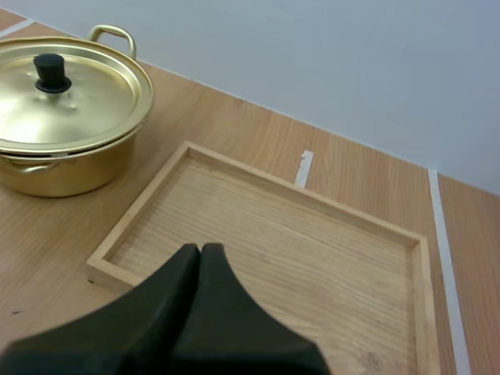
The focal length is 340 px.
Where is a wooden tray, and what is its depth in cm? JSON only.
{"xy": [265, 233], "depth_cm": 31.5}
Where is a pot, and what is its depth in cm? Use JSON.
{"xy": [49, 123], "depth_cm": 26.5}
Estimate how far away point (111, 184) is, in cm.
32.8
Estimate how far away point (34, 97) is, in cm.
27.8
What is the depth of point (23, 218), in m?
0.283
